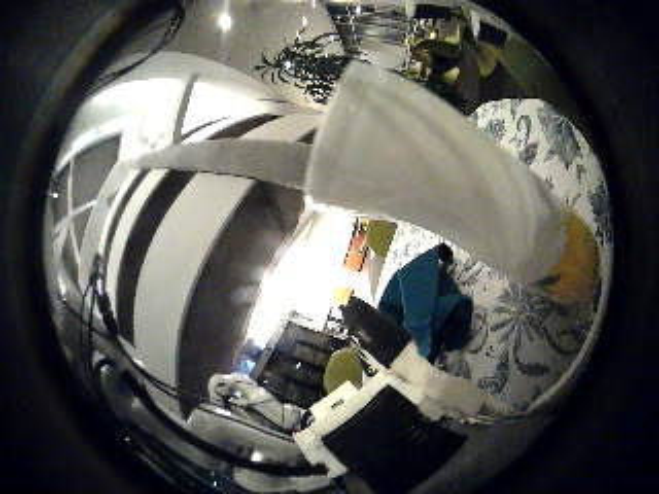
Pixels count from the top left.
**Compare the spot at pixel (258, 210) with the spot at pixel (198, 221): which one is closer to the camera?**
spot at pixel (198, 221)

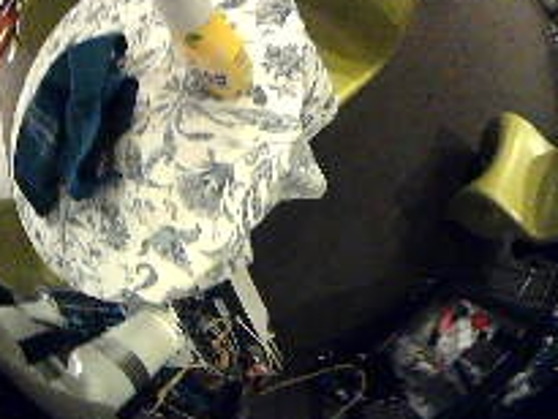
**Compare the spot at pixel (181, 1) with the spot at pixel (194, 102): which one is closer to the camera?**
spot at pixel (181, 1)

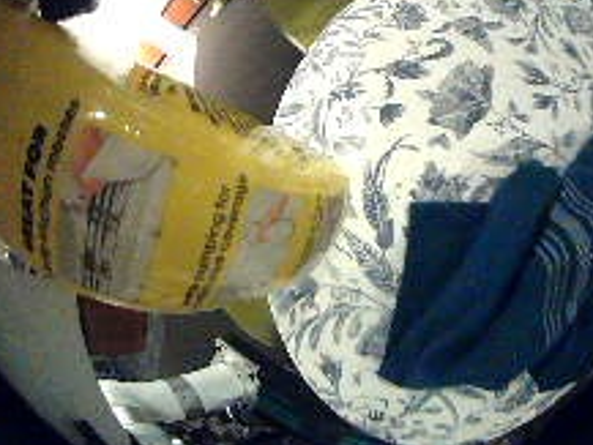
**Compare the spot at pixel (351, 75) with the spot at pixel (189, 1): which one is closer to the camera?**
spot at pixel (351, 75)

